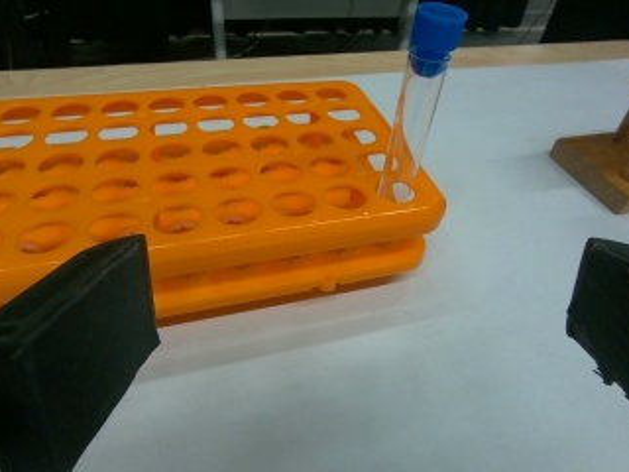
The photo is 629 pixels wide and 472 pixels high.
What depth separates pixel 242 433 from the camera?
154 millimetres

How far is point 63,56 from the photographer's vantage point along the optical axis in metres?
1.633

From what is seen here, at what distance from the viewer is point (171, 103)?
0.231m

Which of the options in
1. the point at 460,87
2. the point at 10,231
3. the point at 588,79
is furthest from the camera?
the point at 588,79

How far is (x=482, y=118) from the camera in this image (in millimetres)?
341

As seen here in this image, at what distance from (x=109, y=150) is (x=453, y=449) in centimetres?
18.8

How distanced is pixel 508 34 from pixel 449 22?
2.683 meters

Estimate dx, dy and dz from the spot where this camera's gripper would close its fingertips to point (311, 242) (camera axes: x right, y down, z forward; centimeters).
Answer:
(-1.2, -0.5, 5.5)

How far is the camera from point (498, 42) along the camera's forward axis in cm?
224.9

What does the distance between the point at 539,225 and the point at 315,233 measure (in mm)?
156

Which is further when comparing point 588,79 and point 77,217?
point 588,79

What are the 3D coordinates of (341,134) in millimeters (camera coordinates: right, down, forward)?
(13, -51, 215)

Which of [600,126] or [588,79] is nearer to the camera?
[600,126]

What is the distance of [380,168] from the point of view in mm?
207

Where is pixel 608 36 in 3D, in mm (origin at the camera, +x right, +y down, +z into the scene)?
(827, -562, 1180)

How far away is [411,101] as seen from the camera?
0.155m

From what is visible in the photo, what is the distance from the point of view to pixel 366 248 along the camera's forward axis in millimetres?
188

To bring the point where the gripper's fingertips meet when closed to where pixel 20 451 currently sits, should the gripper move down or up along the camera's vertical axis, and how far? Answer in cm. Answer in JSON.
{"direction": "down", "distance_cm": 2.2}

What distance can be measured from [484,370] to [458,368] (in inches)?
0.43

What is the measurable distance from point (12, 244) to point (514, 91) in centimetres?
39.2

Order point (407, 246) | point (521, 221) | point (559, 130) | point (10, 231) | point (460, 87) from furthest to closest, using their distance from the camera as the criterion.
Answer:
point (460, 87) > point (559, 130) > point (521, 221) > point (407, 246) > point (10, 231)

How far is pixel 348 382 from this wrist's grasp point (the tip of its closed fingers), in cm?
7.7

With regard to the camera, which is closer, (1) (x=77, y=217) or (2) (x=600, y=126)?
(1) (x=77, y=217)

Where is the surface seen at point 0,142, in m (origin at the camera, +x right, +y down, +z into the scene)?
(-0.146, -0.044, 0.200)

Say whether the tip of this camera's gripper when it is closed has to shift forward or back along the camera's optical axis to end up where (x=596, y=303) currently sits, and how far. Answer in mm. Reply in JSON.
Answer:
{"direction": "back", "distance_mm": 34}

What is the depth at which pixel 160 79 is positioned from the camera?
39.2cm

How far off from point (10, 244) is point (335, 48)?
2.097 meters
